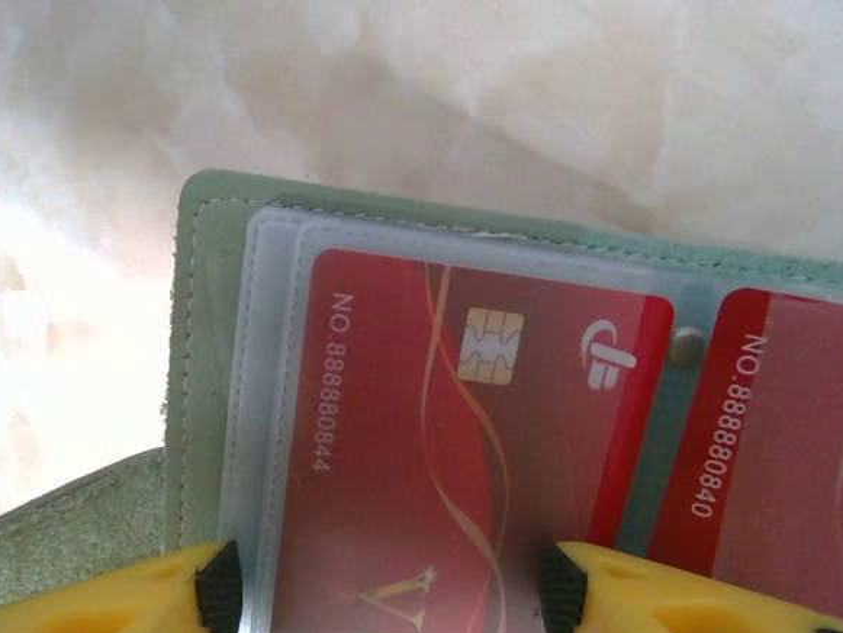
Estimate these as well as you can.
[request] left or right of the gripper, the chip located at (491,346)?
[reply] right
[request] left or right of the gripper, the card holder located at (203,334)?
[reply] left
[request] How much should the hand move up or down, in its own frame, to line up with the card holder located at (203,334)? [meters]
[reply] up: 0.038 meters
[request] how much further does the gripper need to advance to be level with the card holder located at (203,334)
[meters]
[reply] approx. 0.009 meters
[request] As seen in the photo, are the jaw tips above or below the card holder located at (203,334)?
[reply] below
